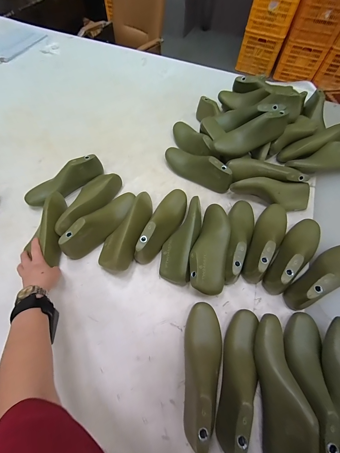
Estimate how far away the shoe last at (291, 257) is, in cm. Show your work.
Opposite edges: (312, 219), (272, 295)
Physical span ≈ 20.7 cm
Span in pixels = √((312 − 272)² + (295 − 219)²) = 86 px
Focal length ≈ 200 px
Distance = focal length × physical span ÷ span in pixels = 200 × 20.7 ÷ 86 = 48.1 cm
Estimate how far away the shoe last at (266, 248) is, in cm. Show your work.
Opposite edges: (281, 206), (245, 279)
Physical span ≈ 20.5 cm
Span in pixels = √((281 − 245)² + (279 − 206)²) = 81 px
Distance = focal length × physical span ÷ span in pixels = 200 × 20.5 ÷ 81 = 50.6 cm
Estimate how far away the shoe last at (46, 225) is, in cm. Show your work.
Opposite edges: (57, 191), (29, 254)
Physical span ≈ 17.6 cm
Span in pixels = √((57 − 29)² + (254 − 191)²) = 69 px
Distance = focal length × physical span ÷ span in pixels = 200 × 17.6 ÷ 69 = 51.0 cm
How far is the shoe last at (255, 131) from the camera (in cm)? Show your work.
Opposite edges: (216, 151), (289, 114)
Physical span ≈ 24.0 cm
Span in pixels = √((289 − 216)² + (151 − 114)²) = 82 px
Distance = focal length × physical span ÷ span in pixels = 200 × 24.0 ÷ 82 = 58.5 cm
